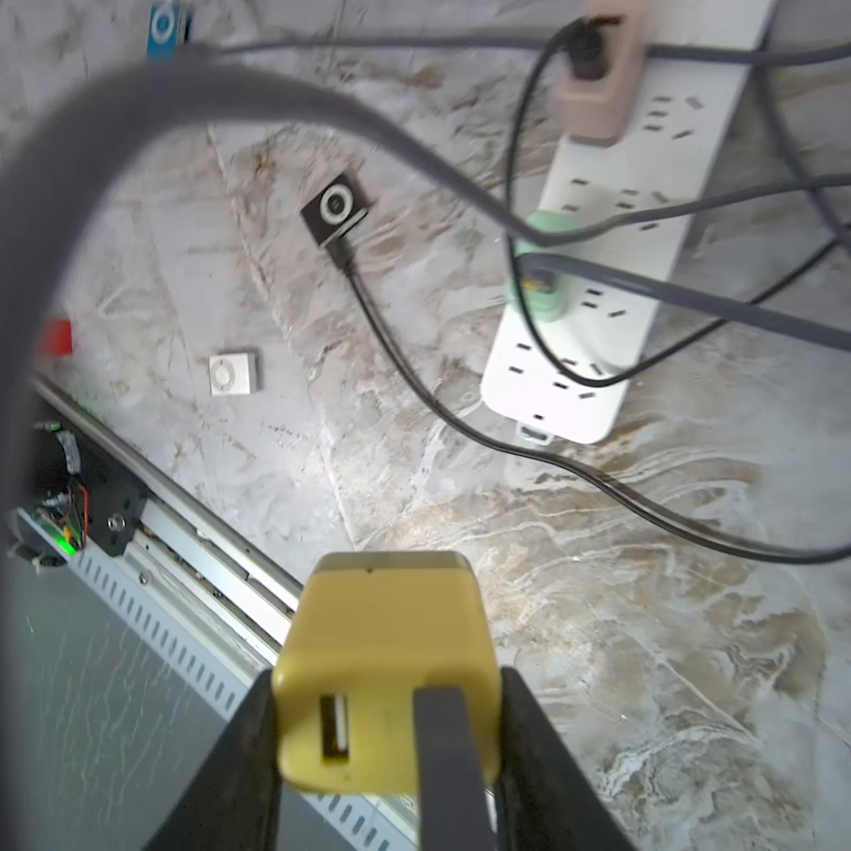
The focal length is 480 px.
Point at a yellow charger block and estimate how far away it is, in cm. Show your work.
Position in the image: (391, 625)
Endpoints: (274, 672), (498, 672)
Size in the image = 498 − 274 = 224 px
Real size ≈ 3.8 cm
Distance = focal length × real size ÷ size in the image = 480 × 3.8 ÷ 224 = 8.1 cm
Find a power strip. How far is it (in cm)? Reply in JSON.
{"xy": [651, 169], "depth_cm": 23.8}
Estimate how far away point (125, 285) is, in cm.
40.5
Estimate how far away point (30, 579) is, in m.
0.470
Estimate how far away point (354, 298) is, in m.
0.330
